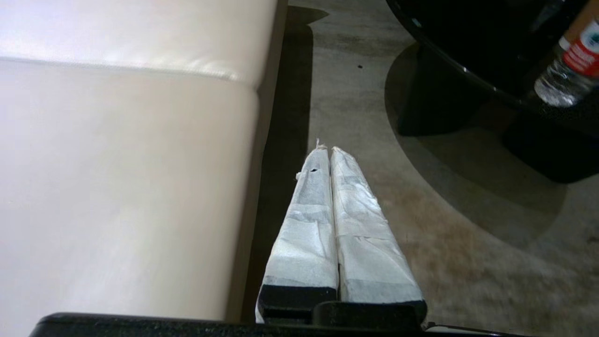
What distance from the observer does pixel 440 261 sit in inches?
30.83

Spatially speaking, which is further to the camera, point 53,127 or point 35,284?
point 53,127

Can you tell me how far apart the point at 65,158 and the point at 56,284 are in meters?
0.15

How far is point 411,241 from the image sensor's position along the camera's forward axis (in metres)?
0.81

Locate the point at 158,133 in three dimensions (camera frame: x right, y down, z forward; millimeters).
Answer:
(-181, -53, 390)

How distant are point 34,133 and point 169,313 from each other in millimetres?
291

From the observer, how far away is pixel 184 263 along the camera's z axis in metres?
0.30

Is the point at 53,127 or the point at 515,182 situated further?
the point at 515,182

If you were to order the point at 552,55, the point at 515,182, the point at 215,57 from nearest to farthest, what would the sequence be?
the point at 215,57 < the point at 552,55 < the point at 515,182

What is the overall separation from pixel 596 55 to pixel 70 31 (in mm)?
802

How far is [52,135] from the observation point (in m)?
0.37

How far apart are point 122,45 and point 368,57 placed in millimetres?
960

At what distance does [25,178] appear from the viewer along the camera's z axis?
334 mm

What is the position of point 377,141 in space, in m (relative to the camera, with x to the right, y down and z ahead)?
(0.254, -0.108, 0.986)

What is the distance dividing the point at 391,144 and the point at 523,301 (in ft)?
1.77

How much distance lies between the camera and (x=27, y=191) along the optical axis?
325 millimetres

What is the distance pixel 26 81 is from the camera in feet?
1.41

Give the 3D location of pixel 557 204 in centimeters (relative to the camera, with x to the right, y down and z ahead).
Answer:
(78.3, 9.1, 90.8)

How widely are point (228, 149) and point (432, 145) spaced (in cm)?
80.5

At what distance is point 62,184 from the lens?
33.3 centimetres

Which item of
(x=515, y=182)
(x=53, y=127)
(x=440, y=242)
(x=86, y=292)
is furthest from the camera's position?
(x=515, y=182)

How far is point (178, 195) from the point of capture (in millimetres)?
341

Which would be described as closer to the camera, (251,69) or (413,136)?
(251,69)
